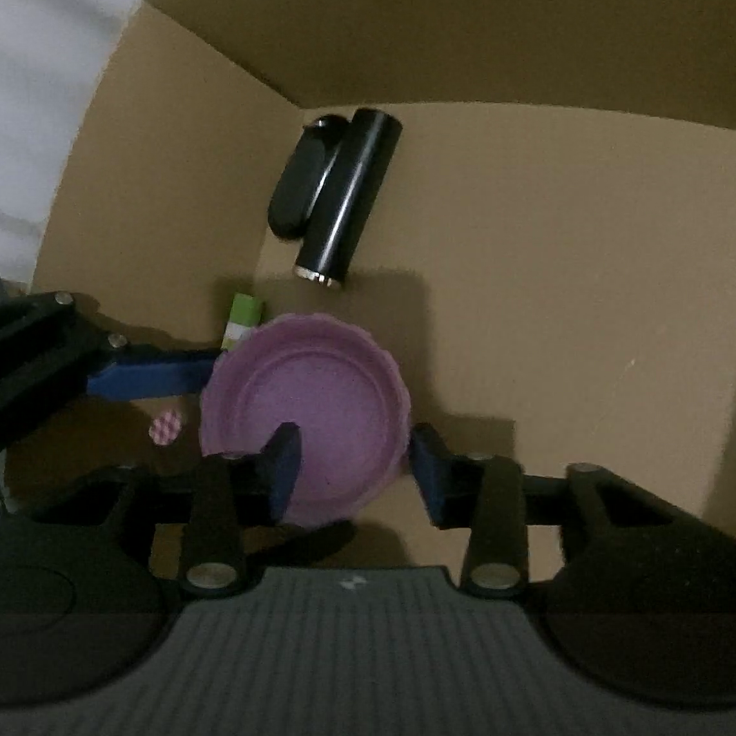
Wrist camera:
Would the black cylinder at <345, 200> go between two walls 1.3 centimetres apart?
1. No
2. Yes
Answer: 1
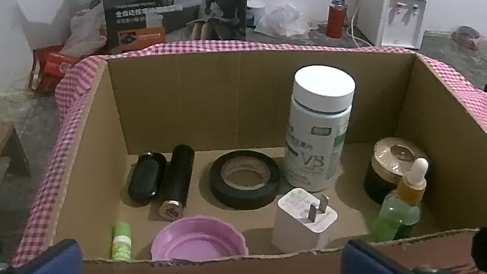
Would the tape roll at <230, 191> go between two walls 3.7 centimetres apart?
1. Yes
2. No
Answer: 2
